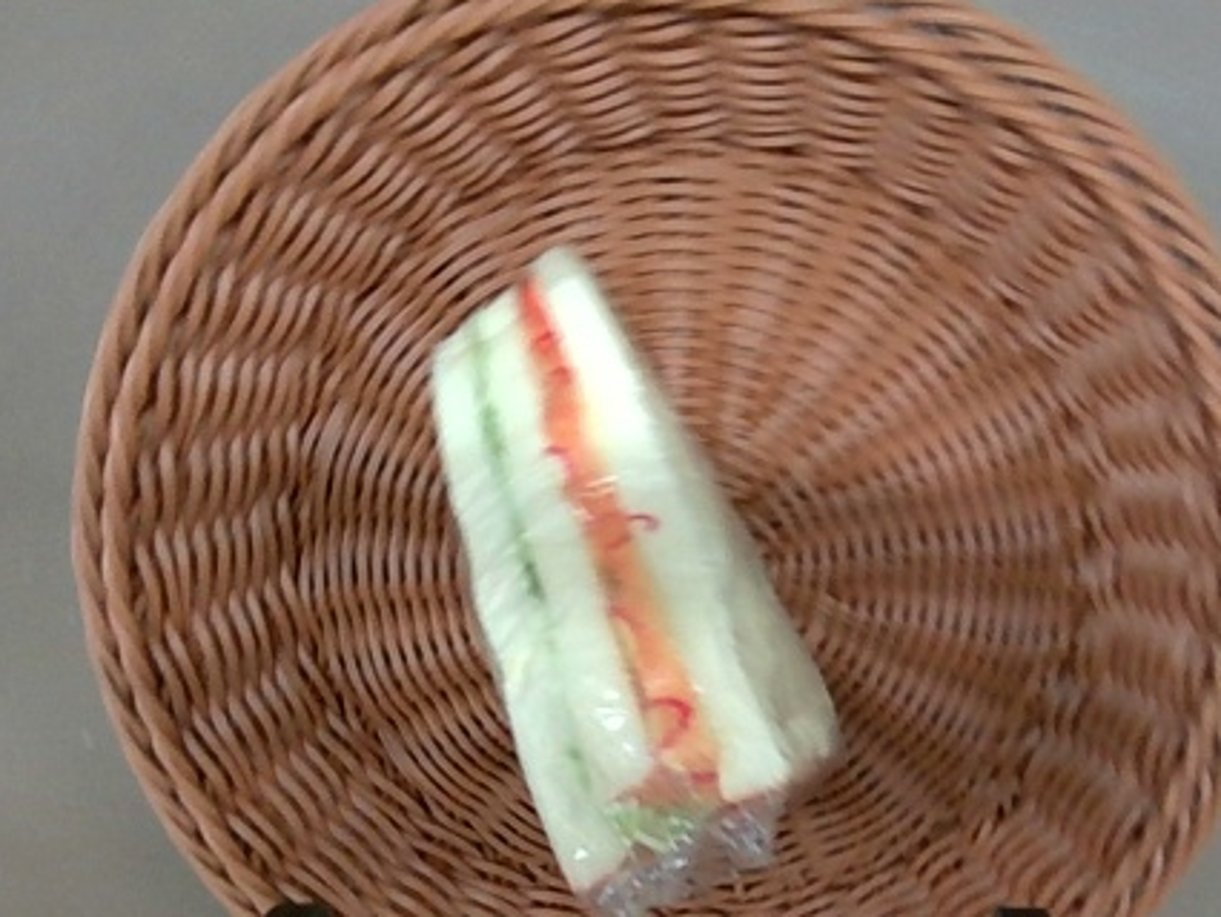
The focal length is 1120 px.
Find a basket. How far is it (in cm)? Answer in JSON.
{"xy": [1036, 442], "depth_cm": 30.3}
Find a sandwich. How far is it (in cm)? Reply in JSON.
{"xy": [617, 597], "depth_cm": 21.9}
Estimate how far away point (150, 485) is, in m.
0.272
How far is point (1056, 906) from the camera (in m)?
0.292
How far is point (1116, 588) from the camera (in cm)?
30.1
